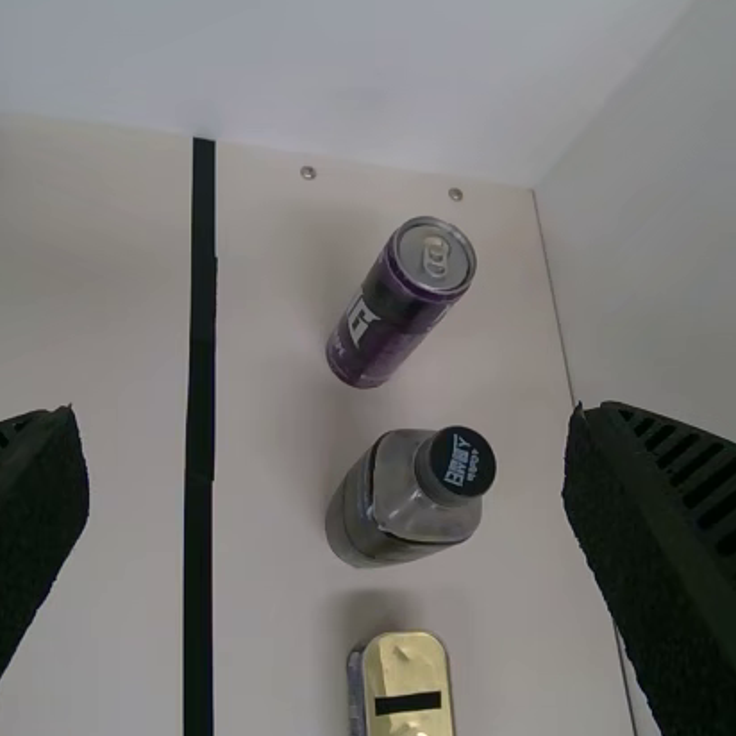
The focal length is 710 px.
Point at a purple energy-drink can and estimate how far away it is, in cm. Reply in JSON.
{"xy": [420, 274], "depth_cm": 41.8}
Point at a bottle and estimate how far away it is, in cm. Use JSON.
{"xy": [408, 501], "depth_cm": 37.8}
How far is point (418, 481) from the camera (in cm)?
36.8
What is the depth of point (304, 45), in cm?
51.0
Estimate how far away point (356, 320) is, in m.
0.478
